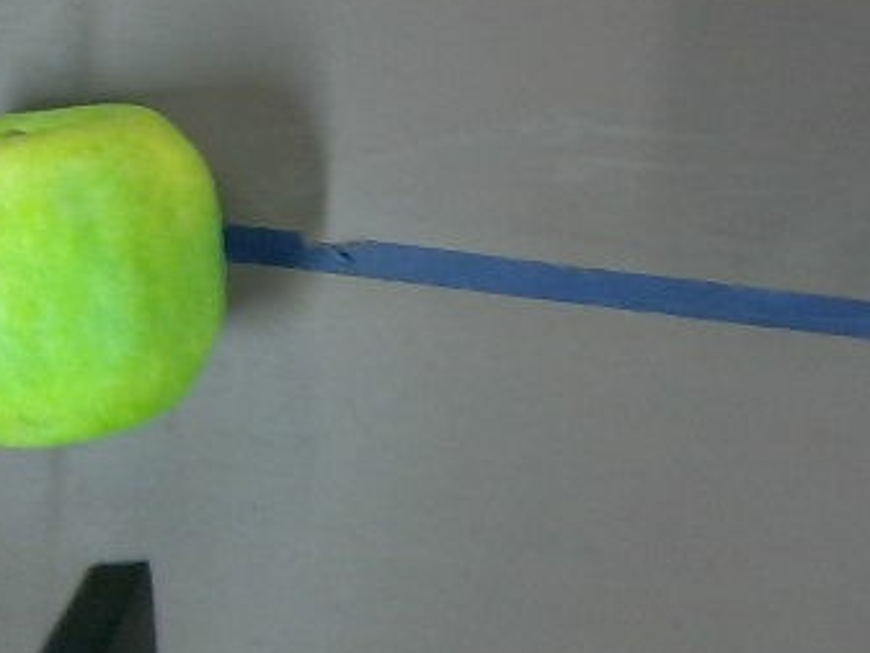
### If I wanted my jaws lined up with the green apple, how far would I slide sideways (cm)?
9.3 cm left

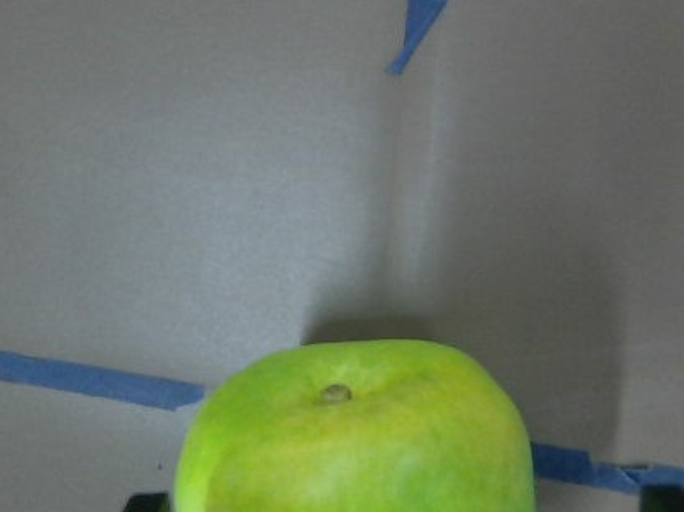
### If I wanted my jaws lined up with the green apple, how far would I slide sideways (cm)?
1.0 cm left

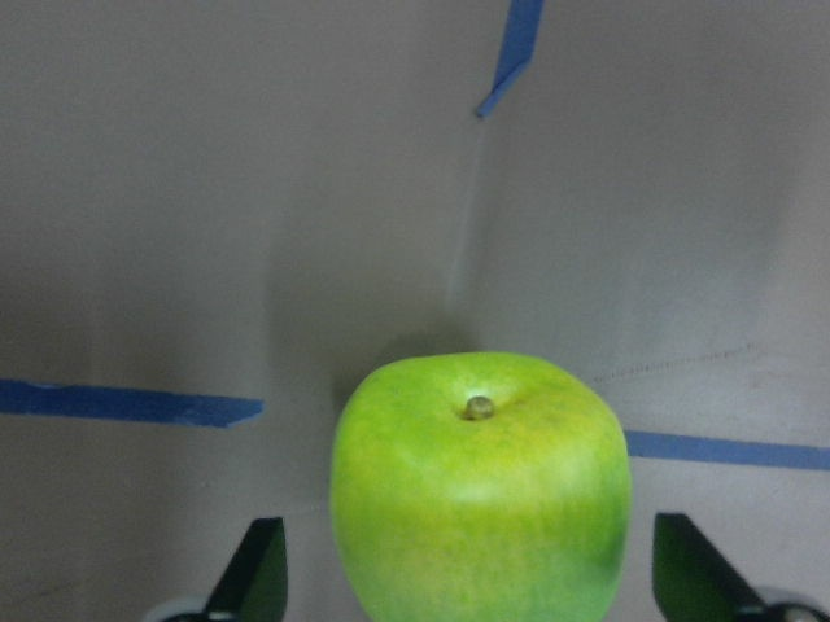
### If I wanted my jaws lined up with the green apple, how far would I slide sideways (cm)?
0.3 cm right

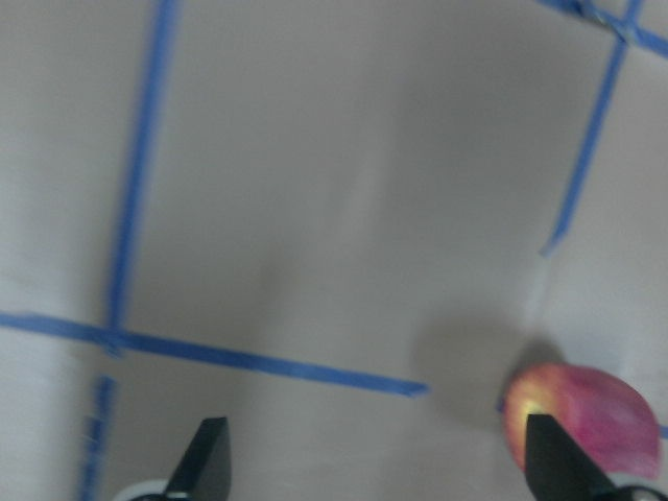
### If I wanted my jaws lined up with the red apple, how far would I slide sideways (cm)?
13.8 cm right

